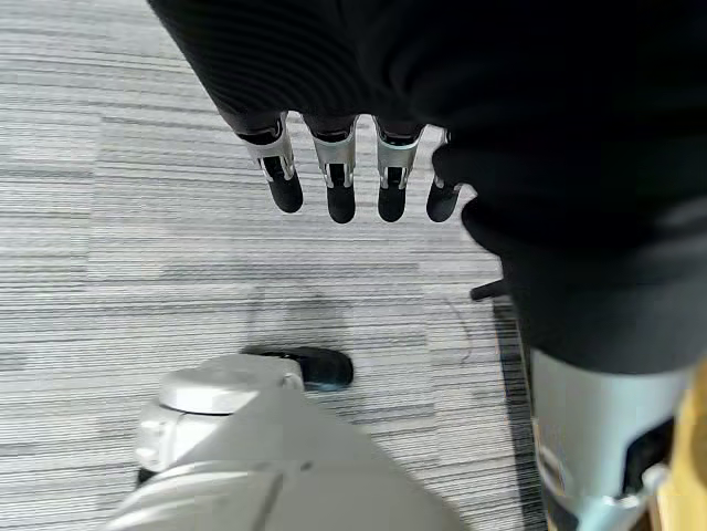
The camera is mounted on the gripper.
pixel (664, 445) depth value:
6.5cm
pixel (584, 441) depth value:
6.9cm
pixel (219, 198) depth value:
57.0cm
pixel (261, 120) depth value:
11.3cm
